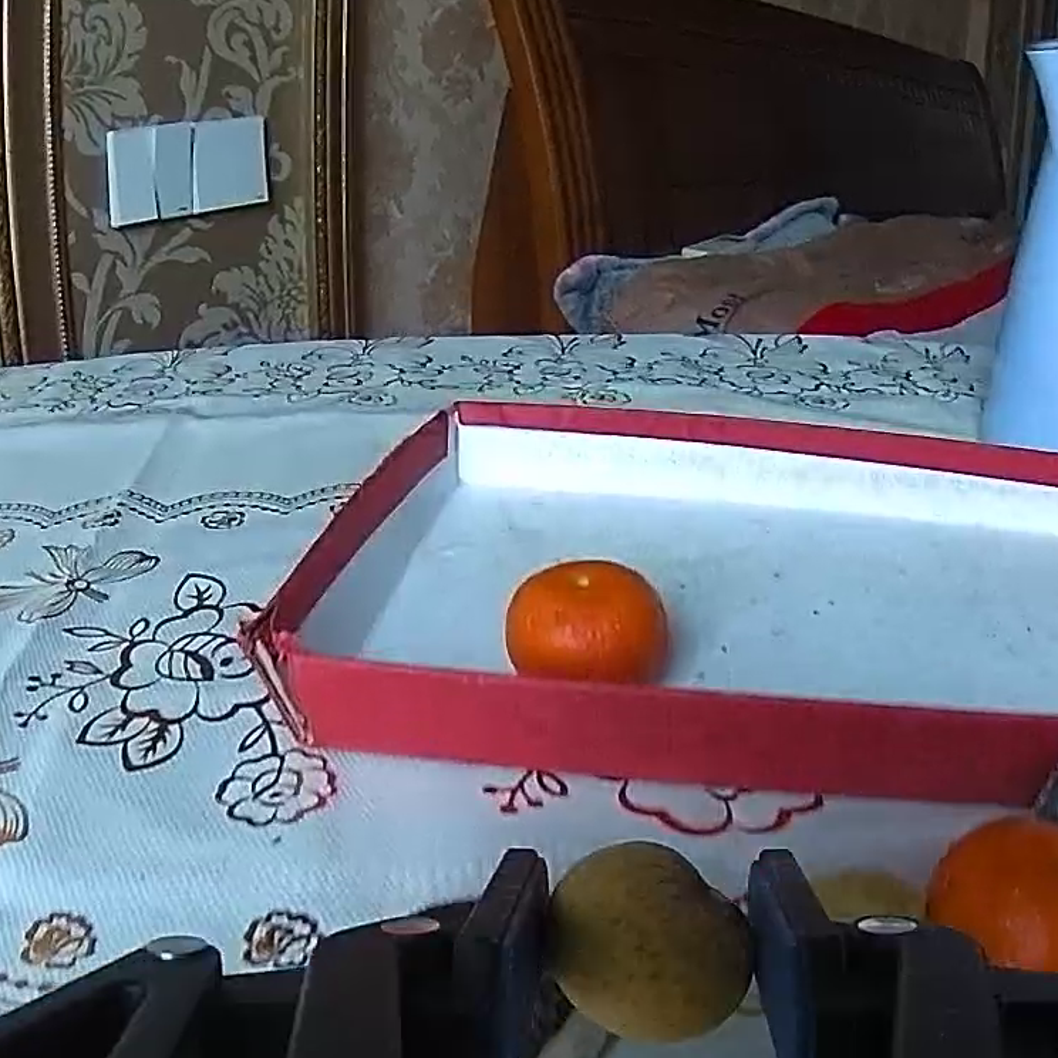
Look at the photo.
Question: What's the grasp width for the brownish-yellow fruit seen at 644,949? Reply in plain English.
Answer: The width of the brownish-yellow fruit seen at 644,949 is 2.9 cm.

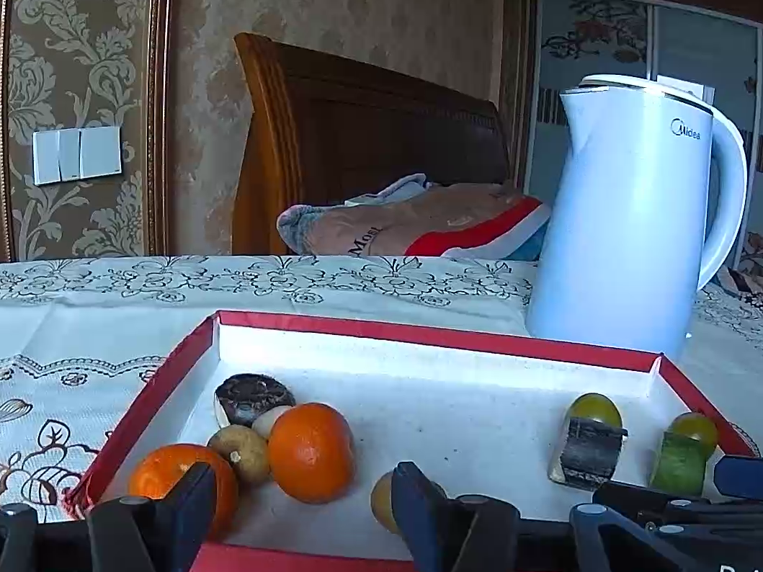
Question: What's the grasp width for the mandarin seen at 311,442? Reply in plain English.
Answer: The width of the mandarin seen at 311,442 is 3.5 cm.

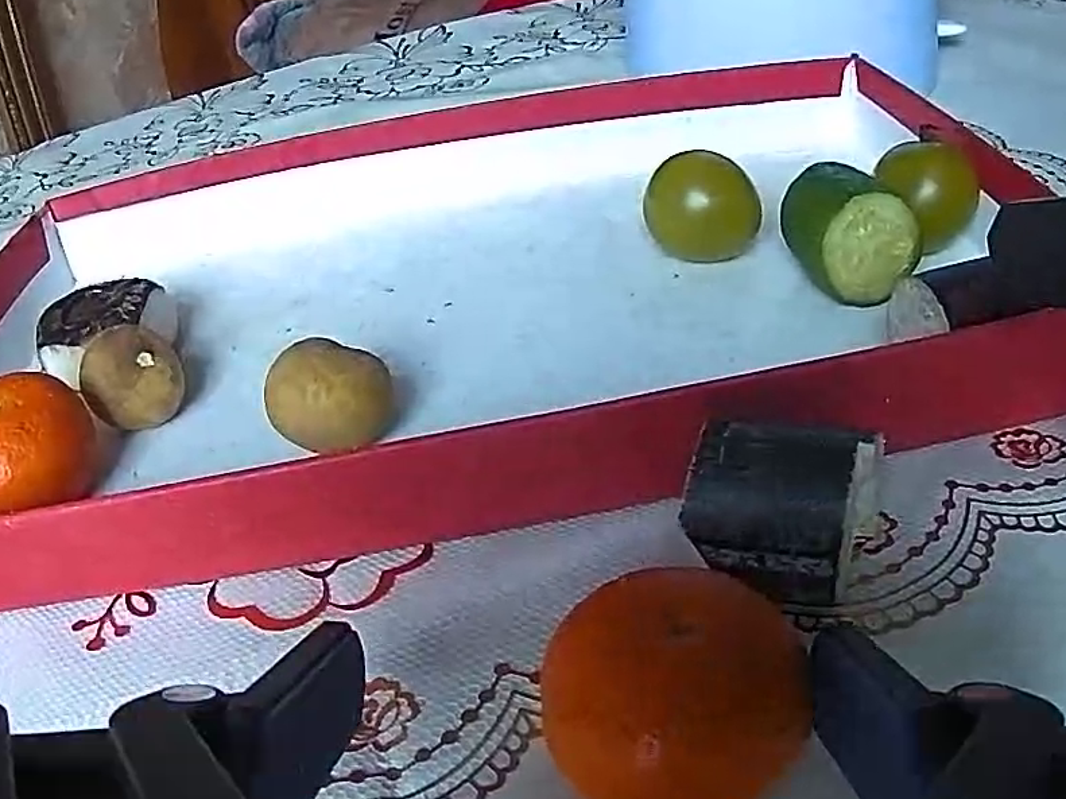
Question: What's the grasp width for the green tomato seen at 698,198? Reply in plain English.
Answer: The width of the green tomato seen at 698,198 is 3.5 cm.

